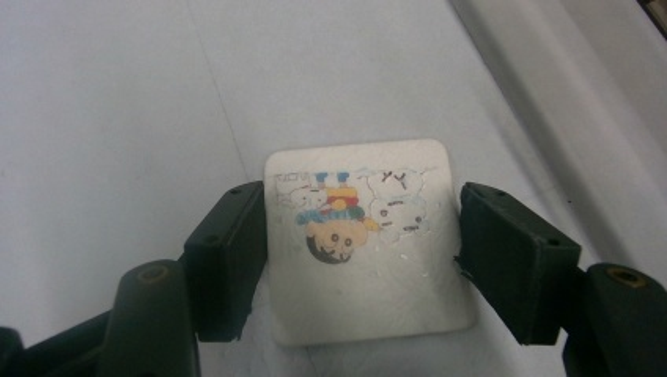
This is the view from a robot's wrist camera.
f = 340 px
Would you say the small white square card located at column 365, row 242 sits under 0.04m away from the camera?
A) No
B) Yes
A) No
Estimate how far from the lens point column 164, row 270 is.
A) 0.19m
B) 0.32m
C) 0.11m
D) 0.06m
D) 0.06m
Please report the distance between the lens and point column 224, row 217.
A) 0.05m
B) 0.03m
C) 0.07m
D) 0.11m
C) 0.07m
Please compute the straight-line distance between the small white square card located at column 365, row 242 and point column 645, row 230.
A) 0.20m
B) 0.09m
B) 0.09m
Is point column 431, row 311 nearer to the point the photo was taken from than point column 645, row 230?
A) Yes
B) No
A) Yes
